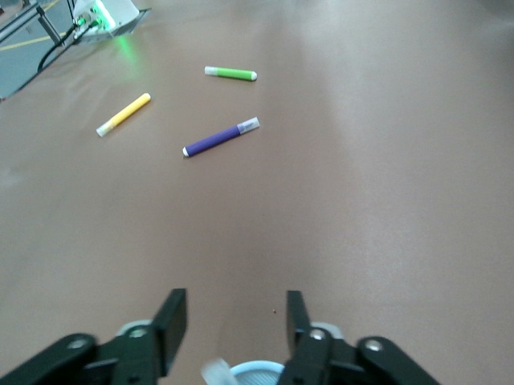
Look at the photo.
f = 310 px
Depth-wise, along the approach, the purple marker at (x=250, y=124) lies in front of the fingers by 36.2 cm.
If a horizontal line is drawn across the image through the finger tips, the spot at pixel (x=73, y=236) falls above it.
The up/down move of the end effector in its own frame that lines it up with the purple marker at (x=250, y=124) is 13.2 cm up.
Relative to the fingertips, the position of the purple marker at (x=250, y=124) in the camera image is higher.
